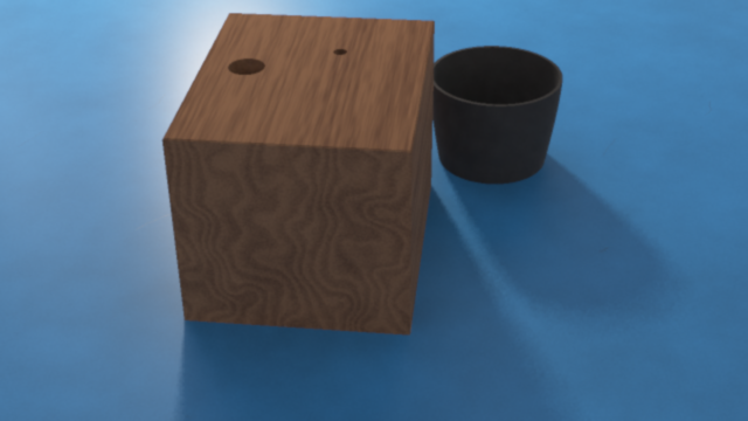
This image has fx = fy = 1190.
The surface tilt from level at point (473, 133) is 84°.
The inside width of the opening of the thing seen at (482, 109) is 5cm.
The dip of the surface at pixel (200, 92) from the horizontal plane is 0°.
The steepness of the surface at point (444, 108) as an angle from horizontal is 86°.
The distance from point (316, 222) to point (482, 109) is 11cm.
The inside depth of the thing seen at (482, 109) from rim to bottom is 4cm.
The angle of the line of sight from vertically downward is 57°.
